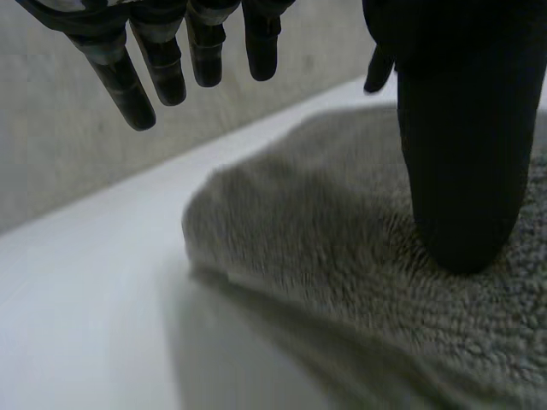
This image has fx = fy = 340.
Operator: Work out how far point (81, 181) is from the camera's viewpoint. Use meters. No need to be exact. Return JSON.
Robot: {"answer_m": 0.59}
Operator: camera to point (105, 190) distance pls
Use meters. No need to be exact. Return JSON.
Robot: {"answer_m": 0.59}
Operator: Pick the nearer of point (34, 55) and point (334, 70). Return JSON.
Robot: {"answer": "point (34, 55)"}
